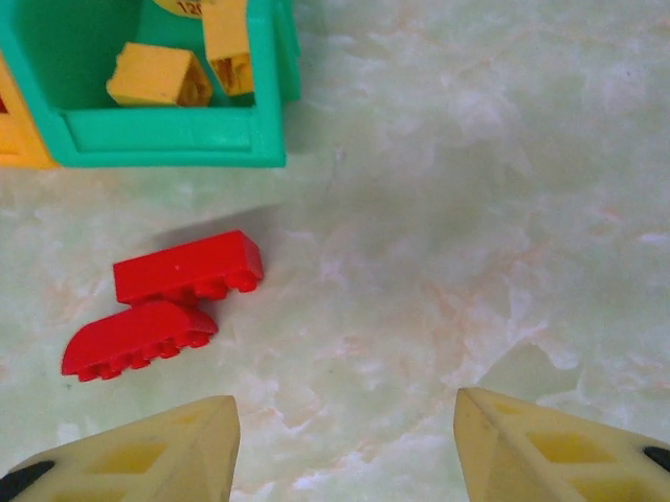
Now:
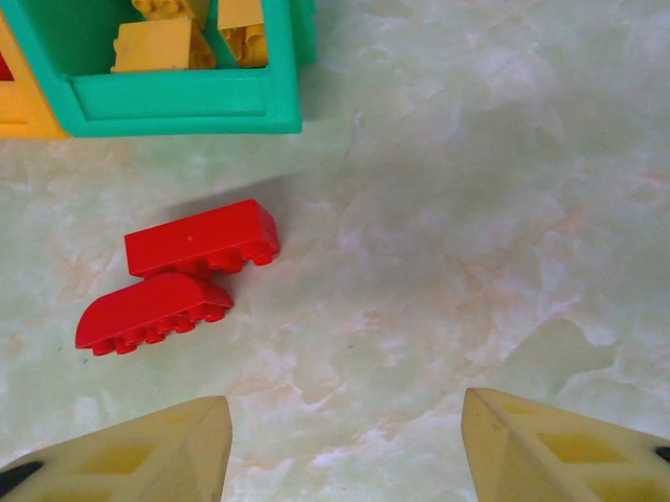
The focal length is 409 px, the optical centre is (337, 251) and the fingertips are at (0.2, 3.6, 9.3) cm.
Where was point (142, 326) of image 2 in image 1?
[129, 352]
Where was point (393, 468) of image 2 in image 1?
[371, 489]
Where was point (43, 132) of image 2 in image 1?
[33, 162]
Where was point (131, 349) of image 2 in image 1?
[116, 375]
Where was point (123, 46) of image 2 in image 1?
[116, 80]
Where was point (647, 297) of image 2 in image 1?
[606, 323]
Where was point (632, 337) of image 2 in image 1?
[594, 361]
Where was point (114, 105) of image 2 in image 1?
[106, 138]
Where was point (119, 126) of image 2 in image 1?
[110, 158]
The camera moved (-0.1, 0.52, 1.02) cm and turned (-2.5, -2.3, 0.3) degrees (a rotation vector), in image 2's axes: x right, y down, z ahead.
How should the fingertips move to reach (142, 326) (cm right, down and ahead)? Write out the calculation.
Same point in image 1: (129, 352)
Lens distortion: small, but the shift is too small to rely on once the turn is undone
Estimated depth ≈ 17.8 cm
Right of the camera = (x - centre x) × depth / focal length = (142 - 337) × 17.8 / 409 = -8.5 cm
Down from the camera = (y - centre y) × depth / focal length = (326 - 251) × 17.8 / 409 = 3.3 cm
Offset = (right, down, depth) - fingertips = (-8.5, 3.3, 17.8) - (0.2, 3.6, 9.3) = (-8.7, -0.3, 8.5) cm
Between the fingers? no
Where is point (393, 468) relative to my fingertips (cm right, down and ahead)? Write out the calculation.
Same point in image 1: (371, 489)
Lens distortion: small
With the camera's turn undone = (371, 489) rotated by (2.5, 2.3, -0.3) degrees = (388, 466)
Disparity in x = 388 - 393 = -5 px, too small to triangulate
Estimated depth ≈ 18.0 cm
Right of the camera = (x - centre x) × depth / focal length = (393 - 337) × 18.0 / 409 = 2.5 cm
Down from the camera = (y - centre y) × depth / focal length = (468 - 251) × 18.0 / 409 = 9.6 cm
Offset = (right, down, depth) - fingertips = (2.5, 9.6, 18.0) - (0.2, 3.6, 9.3) = (2.3, 6.0, 8.7) cm
Between the fingers? no
